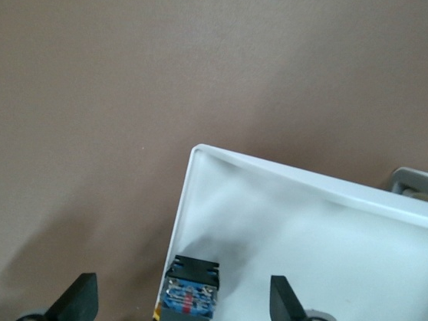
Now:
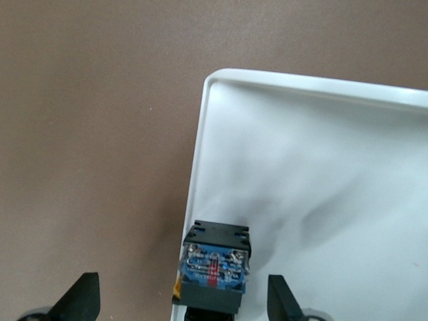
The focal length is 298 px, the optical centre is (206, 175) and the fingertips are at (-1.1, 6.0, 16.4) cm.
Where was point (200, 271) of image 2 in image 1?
[177, 300]
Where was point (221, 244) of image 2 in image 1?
[195, 279]
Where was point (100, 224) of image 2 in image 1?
[90, 242]
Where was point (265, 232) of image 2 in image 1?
[231, 268]
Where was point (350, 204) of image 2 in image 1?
[298, 253]
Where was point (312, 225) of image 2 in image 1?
[269, 266]
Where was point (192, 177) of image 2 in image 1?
[176, 220]
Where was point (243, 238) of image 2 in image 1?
[214, 274]
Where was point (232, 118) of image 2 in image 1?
[211, 178]
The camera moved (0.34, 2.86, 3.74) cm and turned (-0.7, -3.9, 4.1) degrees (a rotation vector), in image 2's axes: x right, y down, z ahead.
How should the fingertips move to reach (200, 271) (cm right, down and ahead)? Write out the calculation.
Same point in image 1: (177, 300)
Lens distortion: small
Without the rotation = (177, 300) rotated by (0.7, 3.9, -4.1) degrees = (206, 296)
Shift in y = 296 - 271 = 25 px
Pixels from centre = 296 - 175 = 121 px
Depth = (focal length × move down - pixels from centre × move ahead) / shift = (298 × 2.86 - 121 × 3.74) / 25 = (852.28 - 452.54) / 25 = 399.74 / 25 = 16.0 cm
Right of the camera = (x - centre x) × depth / focal length = (200 - 206) × 16.0 / 298 = -0.3 cm
Down from the camera = (y - centre y) × depth / focal length = (271 - 175) × 16.0 / 298 = 5.2 cm
Offset = (right, down, depth) - fingertips = (-0.3, 5.2, 16.0) - (-1.1, 6.0, 16.4) = (0.8, -0.8, -0.4) cm
Would closing now pinch that exact spot? yes
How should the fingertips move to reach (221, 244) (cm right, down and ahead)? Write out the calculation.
Same point in image 1: (195, 279)
Lens distortion: small
Without the rotation = (195, 279) rotated by (0.7, 3.9, -4.1) degrees = (223, 275)
Shift in y = 275 - 244 = 31 px
Pixels from centre = 275 - 175 = 100 px
Depth = (focal length × move down - pixels from centre × move ahead) / shift = (298 × 2.86 - 100 × 3.74) / 31 = (852.28 - 374) / 31 = 478.28 / 31 = 15.4 cm
Right of the camera = (x - centre x) × depth / focal length = (221 - 206) × 15.4 / 298 = 0.8 cm
Down from the camera = (y - centre y) × depth / focal length = (244 - 175) × 15.4 / 298 = 3.6 cm
Offset = (right, down, depth) - fingertips = (0.8, 3.6, 15.4) - (-1.1, 6.0, 16.4) = (1.9, -2.4, -1.0) cm
Would closing now pinch that exact spot? no
